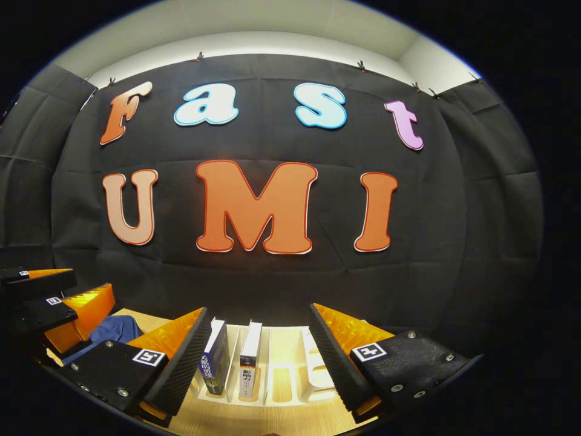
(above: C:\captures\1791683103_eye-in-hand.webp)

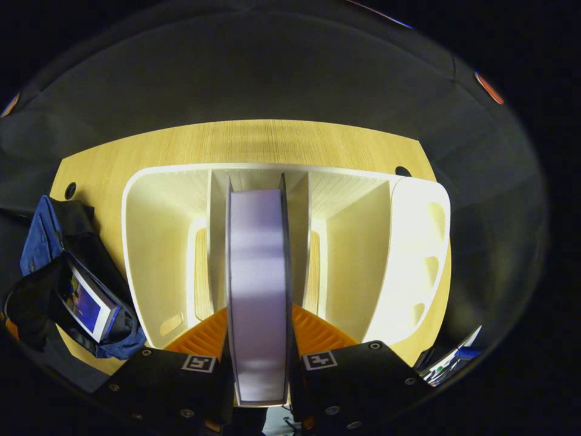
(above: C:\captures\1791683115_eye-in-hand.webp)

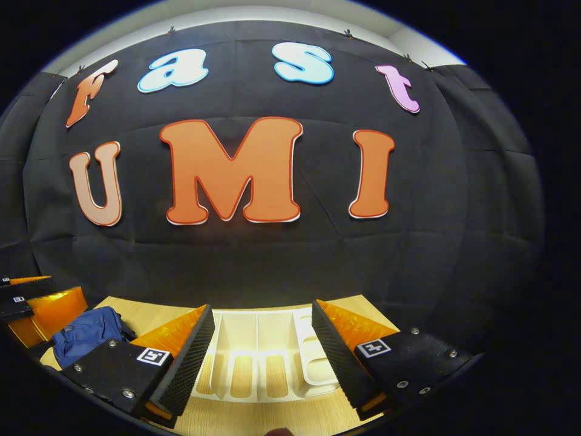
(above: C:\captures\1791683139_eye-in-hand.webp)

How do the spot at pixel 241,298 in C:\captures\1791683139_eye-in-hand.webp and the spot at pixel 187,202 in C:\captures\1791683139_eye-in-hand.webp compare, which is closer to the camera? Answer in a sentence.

The nearer one is the spot at pixel 187,202 in C:\captures\1791683139_eye-in-hand.webp.

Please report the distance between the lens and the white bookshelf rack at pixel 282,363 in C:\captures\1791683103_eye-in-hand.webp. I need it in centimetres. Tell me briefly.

Maybe 42.3 cm.

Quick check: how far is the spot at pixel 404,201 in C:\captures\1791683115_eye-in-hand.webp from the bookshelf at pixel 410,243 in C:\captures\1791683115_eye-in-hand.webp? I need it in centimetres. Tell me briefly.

About 4.7 cm.

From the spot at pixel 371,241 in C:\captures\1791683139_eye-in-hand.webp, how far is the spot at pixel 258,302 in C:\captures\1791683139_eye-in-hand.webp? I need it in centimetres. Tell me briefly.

Just about 42.1 cm.

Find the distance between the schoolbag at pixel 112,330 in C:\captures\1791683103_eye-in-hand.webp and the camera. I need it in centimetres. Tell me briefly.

About 28.3 cm from the camera.

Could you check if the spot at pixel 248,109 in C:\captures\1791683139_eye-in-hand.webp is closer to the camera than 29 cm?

no

